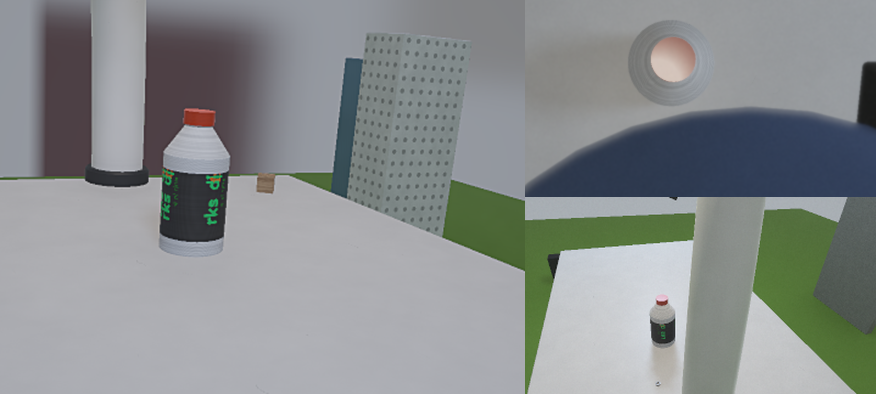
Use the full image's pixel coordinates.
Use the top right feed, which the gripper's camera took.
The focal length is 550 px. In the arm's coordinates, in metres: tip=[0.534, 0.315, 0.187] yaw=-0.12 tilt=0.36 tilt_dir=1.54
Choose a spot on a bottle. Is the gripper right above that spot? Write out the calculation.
Bottle: at (671, 63)
Going straight down, the gripper lands at: (658, 96)
Offset right in the image: about 0.008 m
Offset up in the image: about 0.022 m
Image right, in the arm's axes = (cos(yaw), sin(yaw)) = (cos(-0.12), sin(-0.12)) = (0.993, -0.120)
Image up, in the arm's axes = (-sin(yaw), cos(yaw)) = (0.120, 0.993)
Move = offset right * image right + offset up * image up = 0.008 * (0.993, -0.120) + 0.022 * (0.120, 0.993) = (0.011, 0.021) m
New position = tip + move = (0.534, 0.315) + (0.011, 0.021) = (0.545, 0.336) m
Length of the move = sqrt(0.011^2 + 0.021^2) = 0.024 m
Lined up (within 0.02 m)? 0.024 >= 0.02, so no
